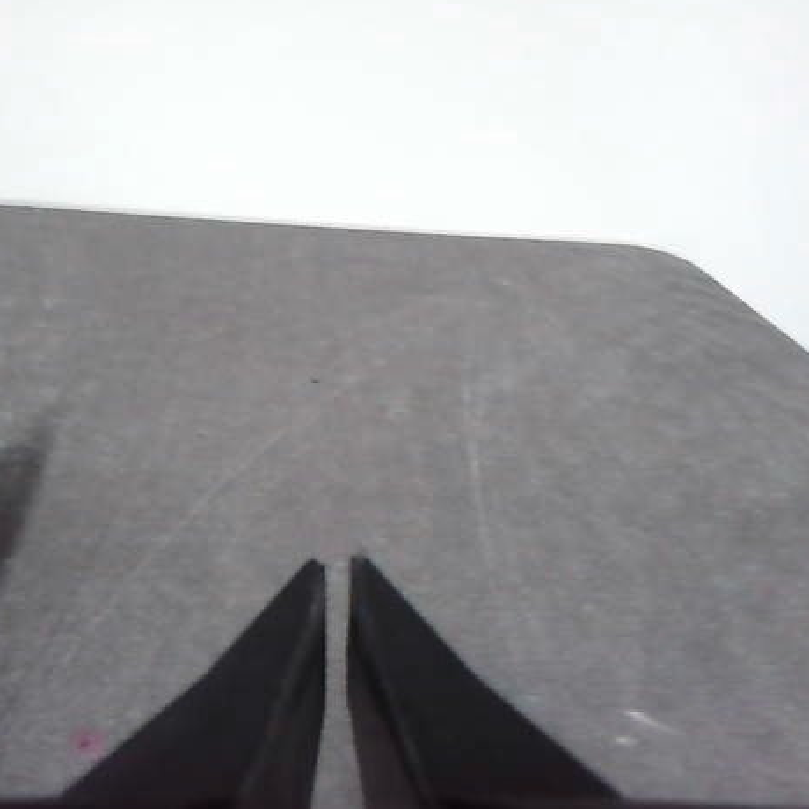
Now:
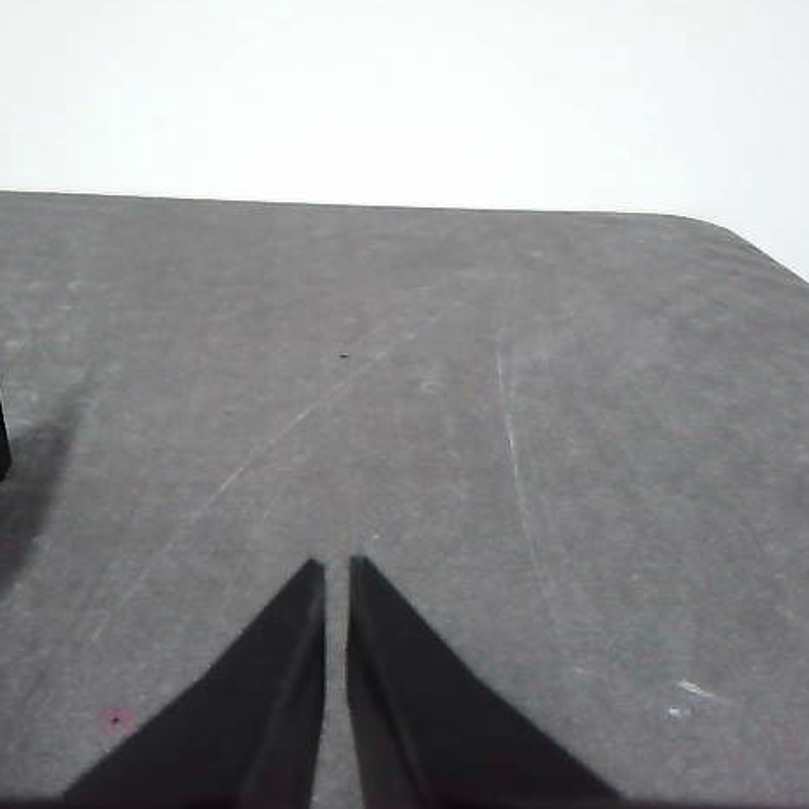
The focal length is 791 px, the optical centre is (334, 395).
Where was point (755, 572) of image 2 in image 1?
[702, 604]
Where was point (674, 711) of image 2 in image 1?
[622, 739]
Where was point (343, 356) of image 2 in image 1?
[315, 380]
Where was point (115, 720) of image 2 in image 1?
[84, 743]
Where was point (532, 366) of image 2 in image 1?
[497, 395]
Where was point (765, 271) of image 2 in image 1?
[723, 305]
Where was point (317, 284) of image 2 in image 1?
[291, 306]
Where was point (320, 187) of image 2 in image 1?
[296, 208]
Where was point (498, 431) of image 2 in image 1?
[463, 460]
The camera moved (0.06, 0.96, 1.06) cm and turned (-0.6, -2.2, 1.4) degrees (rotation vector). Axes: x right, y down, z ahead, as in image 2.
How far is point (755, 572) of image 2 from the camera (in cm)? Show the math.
Match in image 1: (702, 604)
Lens distortion: small
Corrected for the turn = (702, 604) rotated by (0.6, 2.2, -1.4) degrees = (744, 589)
Disparity in y = 589 - 572 = 17 px
Pixels from centre = 589 - 395 = 194 px
Depth = (focal length * move down - pixels from centre * move ahead) / disparity = (791 * 0.96 - 194 * 1.06) / 17 = (759.36 - 205.64) / 17 = 553.72 / 17 = 32.6 cm
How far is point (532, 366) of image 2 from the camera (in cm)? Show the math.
Match in image 1: (497, 395)
Lens distortion: small
Corrected for the turn = (497, 395) rotated by (0.6, 2.2, -1.4) degrees = (529, 382)
Disparity in y = 382 - 366 = 16 px
Pixels from centre = 382 - 395 = -13 px
Depth = (focal length * move down - pixels from centre * move ahead) / disparity = (791 * 0.96 - (-13) * 1.06) / 16 = (759.36 - (-13.78)) / 16 = 773.14 / 16 = 48.3 cm
